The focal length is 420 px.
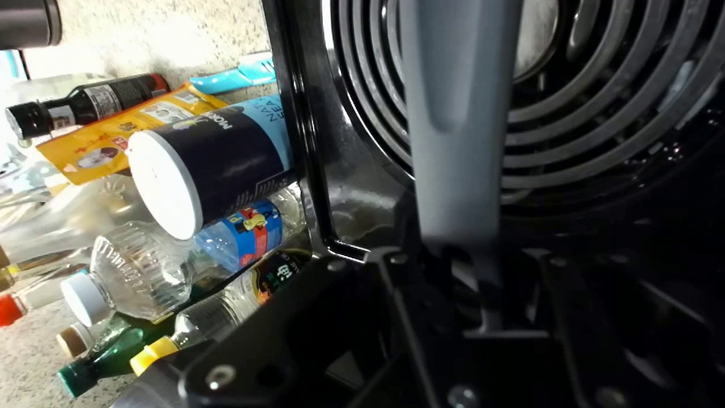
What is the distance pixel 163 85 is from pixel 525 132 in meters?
0.451

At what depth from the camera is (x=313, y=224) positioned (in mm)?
357

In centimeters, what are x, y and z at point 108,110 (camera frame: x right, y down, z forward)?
(-28.4, -10.5, 46.1)

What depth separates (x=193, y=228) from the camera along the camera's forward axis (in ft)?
1.024

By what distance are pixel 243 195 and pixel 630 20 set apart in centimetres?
26.9

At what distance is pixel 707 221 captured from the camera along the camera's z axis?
0.619ft

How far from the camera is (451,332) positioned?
0.286ft

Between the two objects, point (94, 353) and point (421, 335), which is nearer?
point (421, 335)

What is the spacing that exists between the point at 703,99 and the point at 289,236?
35.5cm

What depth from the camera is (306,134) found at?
322 millimetres

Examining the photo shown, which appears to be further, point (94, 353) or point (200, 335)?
point (94, 353)

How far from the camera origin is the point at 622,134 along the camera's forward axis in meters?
0.192

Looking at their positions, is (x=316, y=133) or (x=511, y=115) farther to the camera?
(x=316, y=133)

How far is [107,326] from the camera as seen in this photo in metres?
0.462

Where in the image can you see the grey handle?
(459,170)

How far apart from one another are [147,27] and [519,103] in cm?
46.2

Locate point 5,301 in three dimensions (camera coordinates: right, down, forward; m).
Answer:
(-0.377, 0.102, 0.437)

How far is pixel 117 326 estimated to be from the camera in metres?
0.453
